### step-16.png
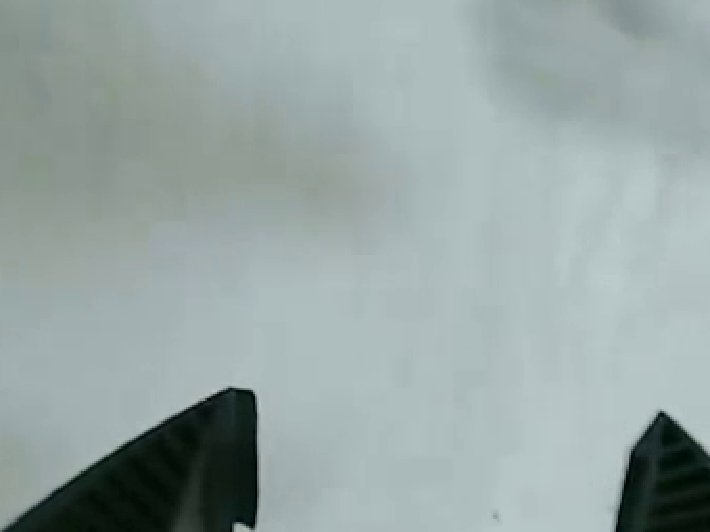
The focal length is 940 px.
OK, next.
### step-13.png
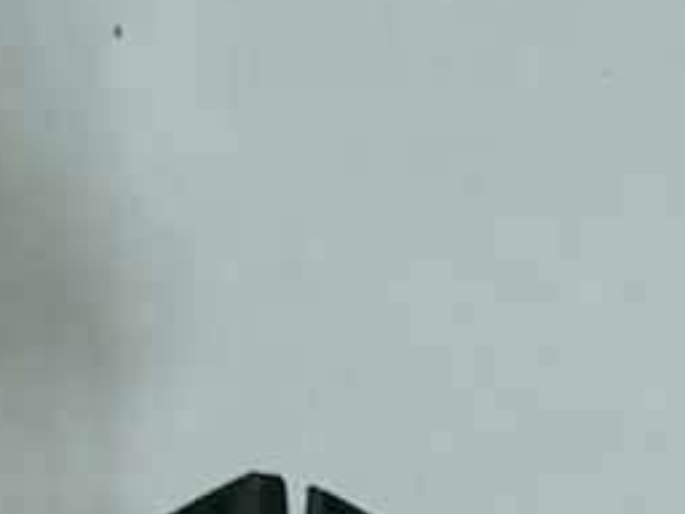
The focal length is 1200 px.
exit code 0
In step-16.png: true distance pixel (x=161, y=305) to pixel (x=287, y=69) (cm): 4.6
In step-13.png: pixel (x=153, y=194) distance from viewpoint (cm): 14.9
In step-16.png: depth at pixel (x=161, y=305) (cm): 16.1
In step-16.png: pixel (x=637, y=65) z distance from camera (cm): 16.7
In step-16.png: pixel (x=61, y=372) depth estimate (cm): 16.1
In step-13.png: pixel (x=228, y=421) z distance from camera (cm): 15.4
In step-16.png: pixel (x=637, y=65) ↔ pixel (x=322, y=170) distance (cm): 5.7
